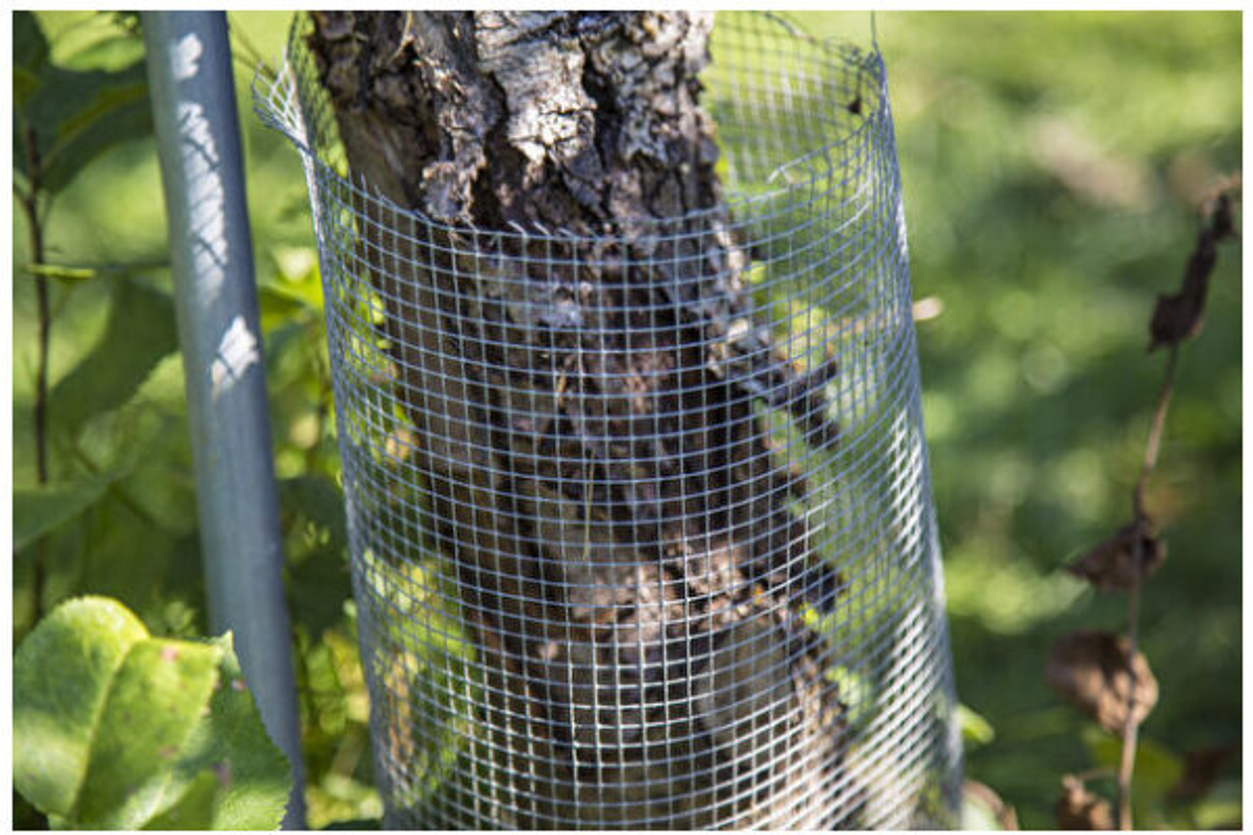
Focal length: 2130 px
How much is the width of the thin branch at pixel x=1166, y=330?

Probably around 0.2 inches.

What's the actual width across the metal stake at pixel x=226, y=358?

Around 0.8 inches across.

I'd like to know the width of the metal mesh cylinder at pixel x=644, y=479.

I'd put it at 6.7 inches.

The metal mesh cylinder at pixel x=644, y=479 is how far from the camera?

23.8 inches or so.

